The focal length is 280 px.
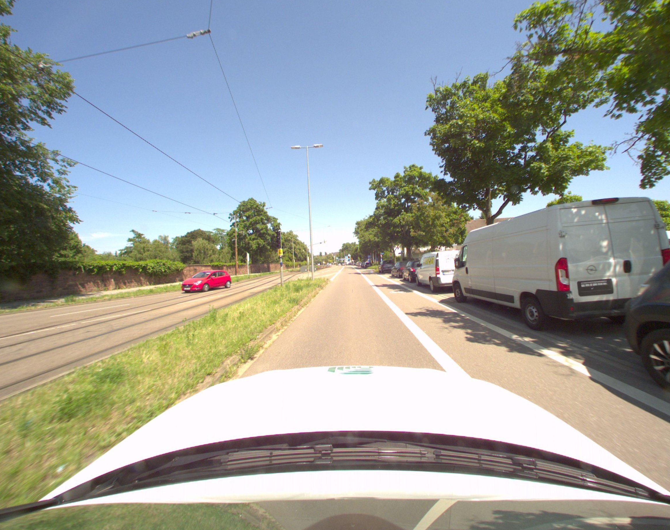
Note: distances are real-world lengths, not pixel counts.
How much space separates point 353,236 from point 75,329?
66.1 m

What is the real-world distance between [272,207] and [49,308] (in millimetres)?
12516

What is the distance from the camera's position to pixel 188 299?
15643mm

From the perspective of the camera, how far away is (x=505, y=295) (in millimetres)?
6673

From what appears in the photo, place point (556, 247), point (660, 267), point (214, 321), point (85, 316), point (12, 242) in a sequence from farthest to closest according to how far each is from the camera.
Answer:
point (12, 242) → point (85, 316) → point (214, 321) → point (556, 247) → point (660, 267)

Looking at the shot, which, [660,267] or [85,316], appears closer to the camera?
[660,267]

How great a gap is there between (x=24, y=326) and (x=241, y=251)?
5245cm

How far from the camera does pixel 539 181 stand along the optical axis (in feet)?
36.9

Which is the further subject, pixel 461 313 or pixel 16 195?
pixel 16 195

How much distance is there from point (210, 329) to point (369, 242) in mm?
56030

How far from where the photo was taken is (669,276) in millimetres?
2911

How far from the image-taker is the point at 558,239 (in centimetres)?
494

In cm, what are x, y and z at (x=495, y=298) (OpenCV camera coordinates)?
(427, 87, 726)

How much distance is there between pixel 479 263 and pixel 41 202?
24385 millimetres

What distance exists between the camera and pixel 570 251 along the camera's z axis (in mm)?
4954

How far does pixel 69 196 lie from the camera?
20.2m

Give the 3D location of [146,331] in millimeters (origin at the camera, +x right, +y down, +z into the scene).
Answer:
(-4806, 1687, 7502)

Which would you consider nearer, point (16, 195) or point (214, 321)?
point (214, 321)

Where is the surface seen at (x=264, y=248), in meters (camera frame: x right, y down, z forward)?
(-15.13, -3.67, 62.13)

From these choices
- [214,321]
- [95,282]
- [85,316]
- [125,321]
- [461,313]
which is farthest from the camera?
[95,282]

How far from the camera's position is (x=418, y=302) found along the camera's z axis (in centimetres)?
1002

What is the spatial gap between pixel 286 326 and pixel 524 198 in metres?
10.8

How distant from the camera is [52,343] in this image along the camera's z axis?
270 inches
